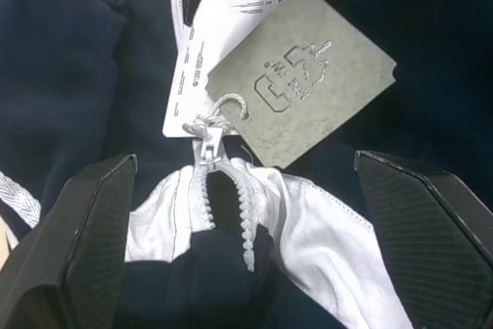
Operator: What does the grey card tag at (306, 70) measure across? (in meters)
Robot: 0.071
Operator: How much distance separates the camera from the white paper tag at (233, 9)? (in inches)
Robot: 8.8
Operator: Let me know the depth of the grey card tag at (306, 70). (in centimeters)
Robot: 18.0
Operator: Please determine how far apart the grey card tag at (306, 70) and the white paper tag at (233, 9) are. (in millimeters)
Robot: 70
